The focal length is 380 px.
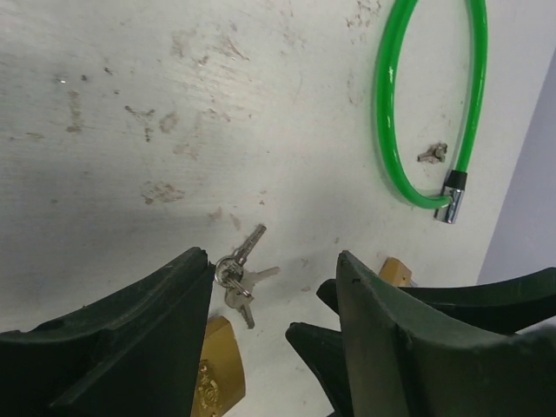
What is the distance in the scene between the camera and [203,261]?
0.134 m

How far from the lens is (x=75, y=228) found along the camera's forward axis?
152 millimetres

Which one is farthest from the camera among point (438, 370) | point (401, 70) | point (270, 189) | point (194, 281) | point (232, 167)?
point (401, 70)

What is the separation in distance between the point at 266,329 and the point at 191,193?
12.4 cm

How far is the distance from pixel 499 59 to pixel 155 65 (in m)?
0.421

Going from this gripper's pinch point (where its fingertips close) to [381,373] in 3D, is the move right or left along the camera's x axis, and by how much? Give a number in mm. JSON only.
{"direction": "right", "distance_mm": 23}

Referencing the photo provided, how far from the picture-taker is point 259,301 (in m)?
0.249

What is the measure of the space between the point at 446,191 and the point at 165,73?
0.344 meters

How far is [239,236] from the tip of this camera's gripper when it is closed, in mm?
72

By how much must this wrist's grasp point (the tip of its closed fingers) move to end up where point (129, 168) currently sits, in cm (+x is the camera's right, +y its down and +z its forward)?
(-6.1, -3.6, 1.2)

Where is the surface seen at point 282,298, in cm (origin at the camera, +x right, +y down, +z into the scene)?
(0.4, 6.4, 26.6)

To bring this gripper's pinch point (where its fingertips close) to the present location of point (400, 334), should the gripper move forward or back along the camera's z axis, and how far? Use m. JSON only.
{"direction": "back", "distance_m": 0.081}

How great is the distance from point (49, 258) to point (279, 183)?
0.127 m

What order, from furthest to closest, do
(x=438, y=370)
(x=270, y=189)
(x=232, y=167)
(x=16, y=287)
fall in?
1. (x=270, y=189)
2. (x=232, y=167)
3. (x=16, y=287)
4. (x=438, y=370)

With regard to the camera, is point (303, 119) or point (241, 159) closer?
point (241, 159)

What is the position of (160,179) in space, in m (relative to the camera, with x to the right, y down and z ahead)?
(-0.054, -0.013, 0.173)

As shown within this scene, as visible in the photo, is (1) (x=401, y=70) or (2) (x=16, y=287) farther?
(1) (x=401, y=70)

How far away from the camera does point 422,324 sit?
0.245 feet

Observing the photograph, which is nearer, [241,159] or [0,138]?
[0,138]

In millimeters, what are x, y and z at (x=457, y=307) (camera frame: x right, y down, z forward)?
(88, 48, 181)

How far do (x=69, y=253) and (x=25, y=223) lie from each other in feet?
0.068

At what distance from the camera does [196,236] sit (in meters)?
0.197

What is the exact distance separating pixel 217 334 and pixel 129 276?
2.47 inches

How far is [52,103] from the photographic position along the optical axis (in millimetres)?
135

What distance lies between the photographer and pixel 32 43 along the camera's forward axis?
0.413 ft

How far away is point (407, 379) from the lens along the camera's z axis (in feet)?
0.189

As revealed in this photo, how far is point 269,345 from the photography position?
0.271 m
